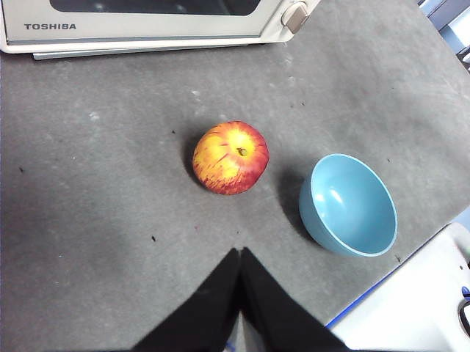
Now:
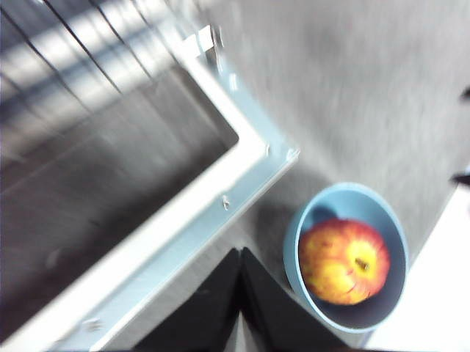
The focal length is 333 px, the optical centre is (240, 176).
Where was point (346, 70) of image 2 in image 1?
[360, 116]
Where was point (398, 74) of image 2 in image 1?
[400, 133]
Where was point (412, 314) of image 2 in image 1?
[400, 301]
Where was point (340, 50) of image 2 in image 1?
[357, 104]
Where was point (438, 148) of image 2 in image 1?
[429, 192]
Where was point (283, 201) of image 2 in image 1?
[303, 175]
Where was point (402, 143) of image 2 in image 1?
[400, 177]
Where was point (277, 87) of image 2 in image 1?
[310, 107]
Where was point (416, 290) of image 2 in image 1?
[404, 285]
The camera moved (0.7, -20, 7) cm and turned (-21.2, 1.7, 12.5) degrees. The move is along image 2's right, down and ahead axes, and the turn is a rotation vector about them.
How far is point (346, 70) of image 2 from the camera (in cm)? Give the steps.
Match in image 1: (360, 116)
Lens distortion: small
With the camera's turn undone = (360, 116) rotated by (21.2, -1.7, -12.5) degrees = (335, -55)
Shift in y = -55 − 70 = -125 px
Pixels from centre = -55 − 176 = -231 px
Depth = (focal length × move down − pixels from centre × move ahead) ÷ shift = (333 × (-20) − (-231) × 7) ÷ (-125) = (-6660 − (-1617)) ÷ (-125) = -5043 ÷ (-125) = 40.3 cm
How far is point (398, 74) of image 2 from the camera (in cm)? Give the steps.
Match in image 1: (400, 133)
Lens distortion: small
With the camera's turn undone = (400, 133) rotated by (21.2, -1.7, -12.5) degrees = (381, -42)
Shift in y = -42 − 74 = -116 px
Pixels from centre = -42 − 176 = -218 px
Depth = (focal length × move down − pixels from centre × move ahead) ÷ shift = (333 × (-20) − (-218) × 7) ÷ (-116) = (-6660 − (-1526)) ÷ (-116) = -5134 ÷ (-116) = 44.3 cm
